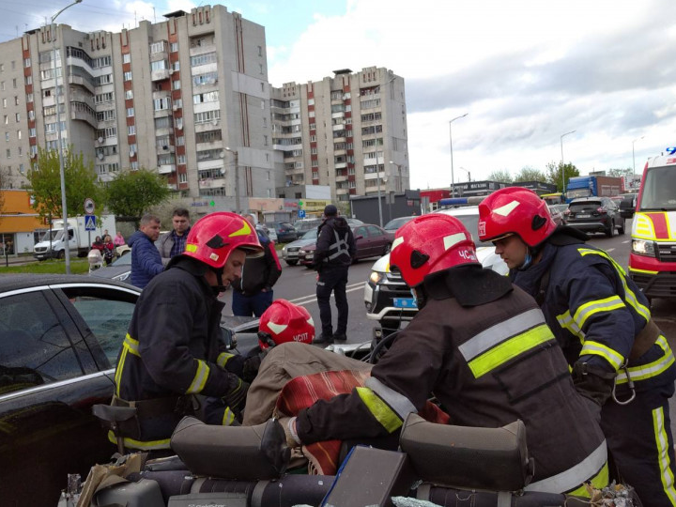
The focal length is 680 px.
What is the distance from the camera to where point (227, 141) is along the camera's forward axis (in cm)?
7196

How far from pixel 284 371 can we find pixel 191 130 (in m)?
74.7

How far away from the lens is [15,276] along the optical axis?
3.30 meters

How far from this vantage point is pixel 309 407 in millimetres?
2584

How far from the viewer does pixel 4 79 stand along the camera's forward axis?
255 ft

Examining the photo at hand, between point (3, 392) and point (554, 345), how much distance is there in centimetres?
226

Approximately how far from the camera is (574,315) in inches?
123

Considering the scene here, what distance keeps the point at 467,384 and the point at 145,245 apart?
626 centimetres

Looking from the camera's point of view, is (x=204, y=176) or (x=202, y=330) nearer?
(x=202, y=330)

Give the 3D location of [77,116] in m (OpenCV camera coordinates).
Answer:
(-28.68, -15.04, 73.16)

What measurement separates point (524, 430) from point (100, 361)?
7.44 feet

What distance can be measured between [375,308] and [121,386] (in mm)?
6195

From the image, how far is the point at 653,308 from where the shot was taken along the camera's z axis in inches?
420

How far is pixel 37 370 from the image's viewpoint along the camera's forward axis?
307 cm

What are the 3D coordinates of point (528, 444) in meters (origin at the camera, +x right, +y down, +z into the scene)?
(0.63, 0.64, 2.29)

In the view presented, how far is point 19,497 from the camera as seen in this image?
2749 millimetres

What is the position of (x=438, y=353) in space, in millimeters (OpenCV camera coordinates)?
(335, 333, 2268)

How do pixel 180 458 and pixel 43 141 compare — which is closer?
pixel 180 458

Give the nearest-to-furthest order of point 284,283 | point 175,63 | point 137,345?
point 137,345 < point 284,283 < point 175,63

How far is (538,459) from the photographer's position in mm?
2278

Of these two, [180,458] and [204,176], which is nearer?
[180,458]

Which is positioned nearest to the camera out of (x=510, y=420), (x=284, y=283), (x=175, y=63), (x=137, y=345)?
(x=510, y=420)

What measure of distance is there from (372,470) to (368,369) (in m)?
0.96
